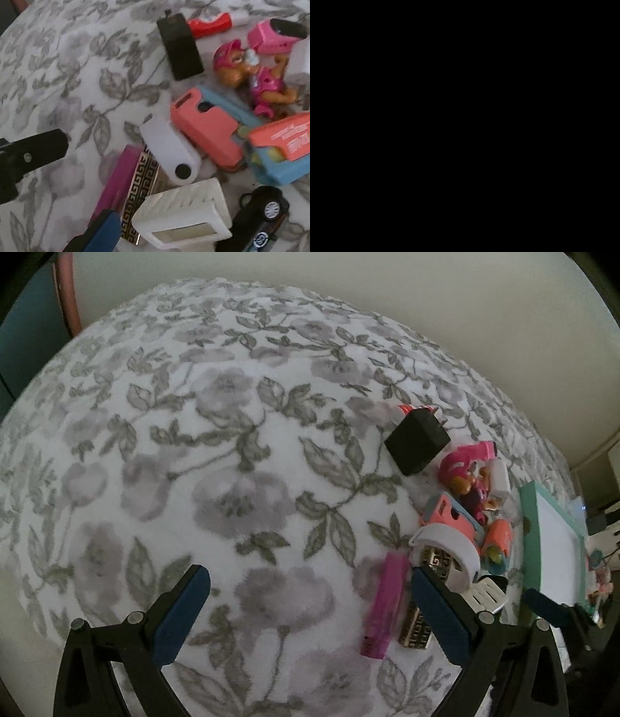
the toy car at (248,237) range from camera: 11.3 centimetres
the surface at (247,95) observed depth: 17.6 centimetres
the surface at (302,239) z-depth: 12.2 centimetres
sensor-to-surface at (285,47) distance: 16.9 centimetres
depth to the surface at (65,52): 33.1 centimetres
distance from the toy car at (248,237) to the surface at (304,249): 5.4 centimetres
the surface at (263,168) depth from viewpoint: 13.1 centimetres
measured depth of the surface at (253,246): 11.1 centimetres
